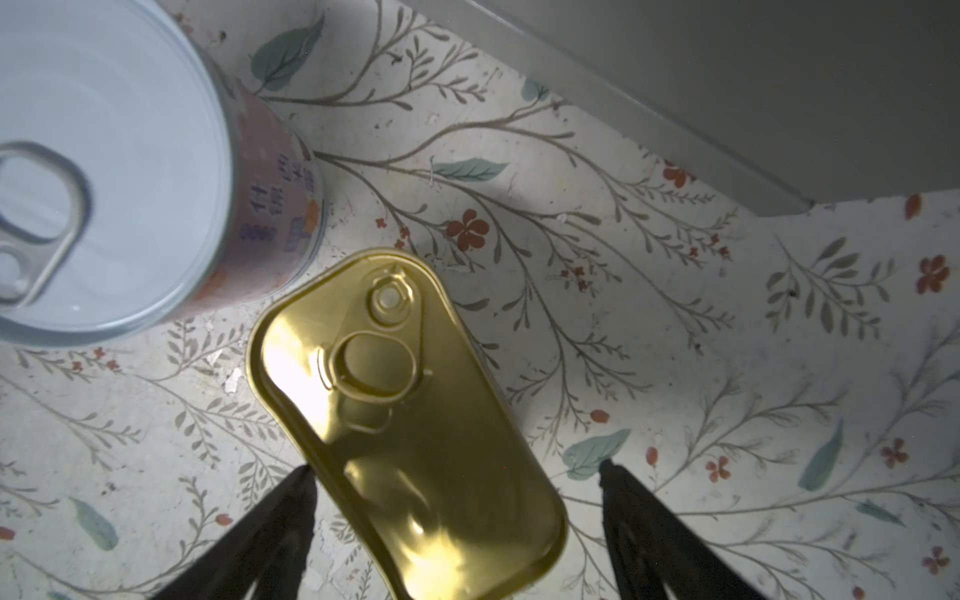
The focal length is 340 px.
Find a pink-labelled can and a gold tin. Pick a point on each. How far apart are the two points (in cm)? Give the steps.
Pink-labelled can: pixel (161, 186), depth ≈ 7.1 cm
Gold tin: pixel (368, 376), depth ≈ 9.1 cm
Difference in the image plane ≈ 5.7 cm
Depth difference = 9.1 - 7.1 = 2.0 cm
Distance = √(difference in the image plane² + depth difference²) = √(5.7² + 2.0²) = 6.0 cm
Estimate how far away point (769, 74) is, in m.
0.08
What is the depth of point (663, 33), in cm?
8.6
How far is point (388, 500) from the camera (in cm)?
9.5
